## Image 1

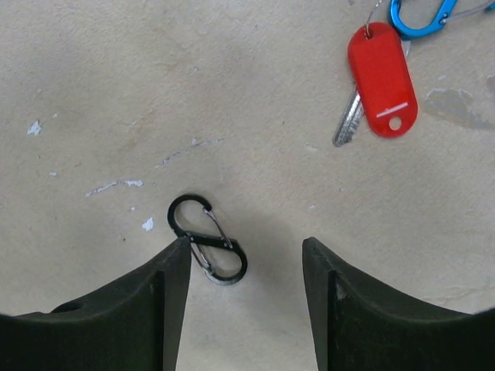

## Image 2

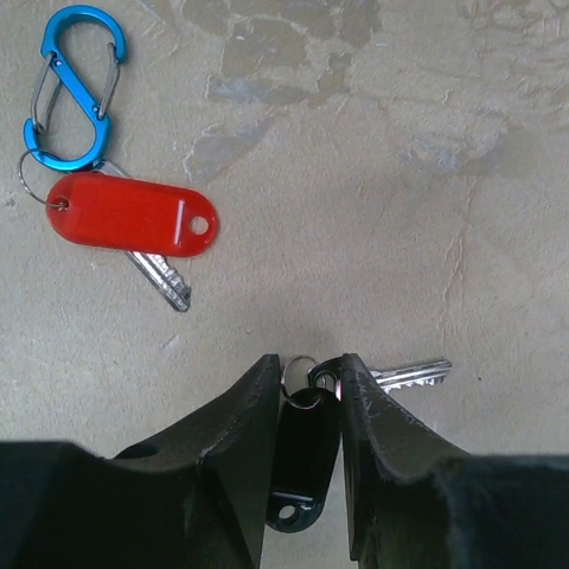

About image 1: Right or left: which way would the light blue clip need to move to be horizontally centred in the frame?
left
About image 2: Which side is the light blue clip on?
left
